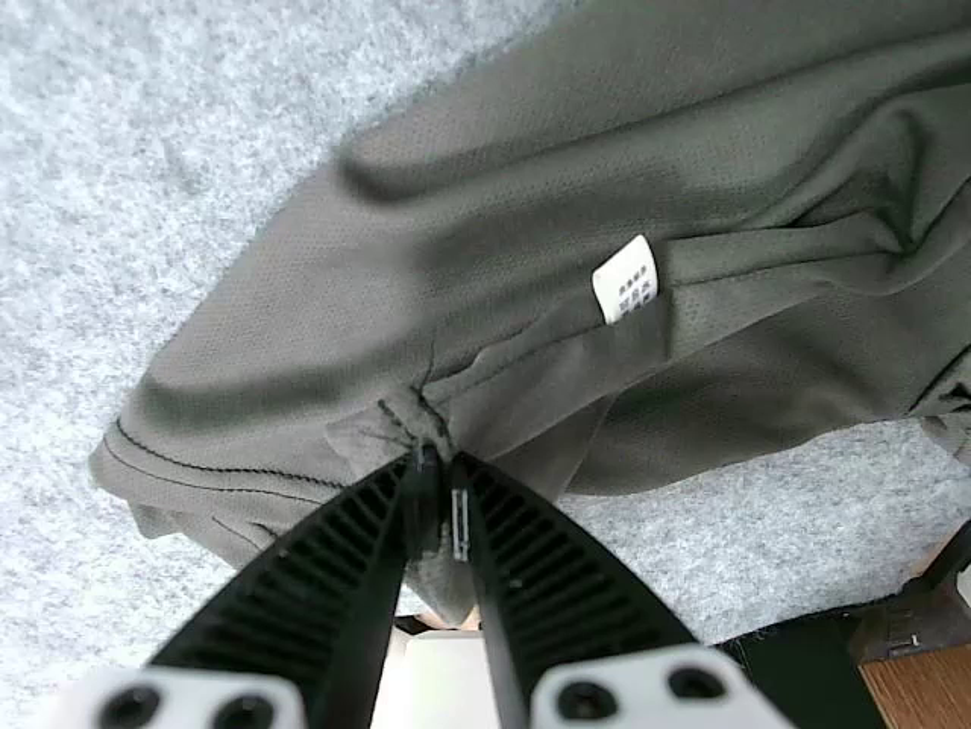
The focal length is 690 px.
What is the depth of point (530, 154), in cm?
15.7
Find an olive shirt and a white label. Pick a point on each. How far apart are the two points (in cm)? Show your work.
Olive shirt: pixel (607, 137), depth: about 15.4 cm
White label: pixel (625, 280), depth: about 16.7 cm
Difference across the image: about 3.1 cm
Depth difference = 16.7 - 15.4 = 1.3 cm
Straight-line distance = sqrt(difference across the image^2 + depth difference^2) = sqrt(3.1^2 + 1.3^2) = 3.4 cm
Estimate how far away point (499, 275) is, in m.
0.17
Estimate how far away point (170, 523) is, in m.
0.22
